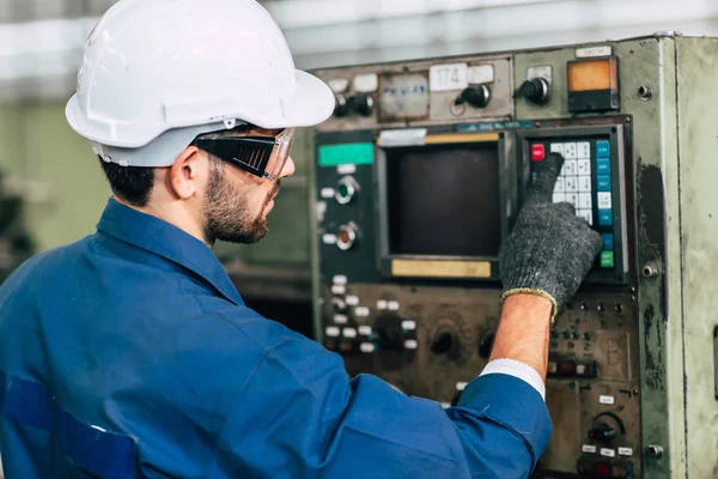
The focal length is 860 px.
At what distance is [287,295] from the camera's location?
3812 millimetres

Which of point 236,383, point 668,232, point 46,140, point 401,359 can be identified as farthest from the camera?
point 46,140

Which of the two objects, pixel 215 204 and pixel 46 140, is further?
pixel 46 140

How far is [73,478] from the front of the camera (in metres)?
1.17

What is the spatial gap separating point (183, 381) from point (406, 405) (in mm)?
300

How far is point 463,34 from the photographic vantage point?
2.79 meters

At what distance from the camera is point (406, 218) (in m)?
1.83

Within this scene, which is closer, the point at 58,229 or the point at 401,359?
the point at 401,359

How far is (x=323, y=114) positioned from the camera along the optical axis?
4.43 ft

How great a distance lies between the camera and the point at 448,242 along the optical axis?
177 cm

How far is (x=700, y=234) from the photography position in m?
1.57

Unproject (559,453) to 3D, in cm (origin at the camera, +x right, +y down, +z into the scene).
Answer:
(39, 41, 166)

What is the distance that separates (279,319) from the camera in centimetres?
386

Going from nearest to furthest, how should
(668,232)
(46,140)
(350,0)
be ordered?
(668,232) → (350,0) → (46,140)

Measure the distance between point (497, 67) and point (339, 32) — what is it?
1.52m

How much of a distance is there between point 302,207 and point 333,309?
171 cm

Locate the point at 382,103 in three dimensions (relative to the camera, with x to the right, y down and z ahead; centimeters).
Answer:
(5, -29, 181)

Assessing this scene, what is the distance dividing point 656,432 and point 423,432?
0.60 metres

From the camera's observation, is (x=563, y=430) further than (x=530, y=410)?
Yes

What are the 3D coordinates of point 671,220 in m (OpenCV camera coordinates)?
(0.55, -0.03, 1.52)

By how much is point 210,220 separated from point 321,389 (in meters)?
0.33

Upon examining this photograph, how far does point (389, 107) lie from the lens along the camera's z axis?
5.93 ft

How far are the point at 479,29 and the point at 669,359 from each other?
153 cm
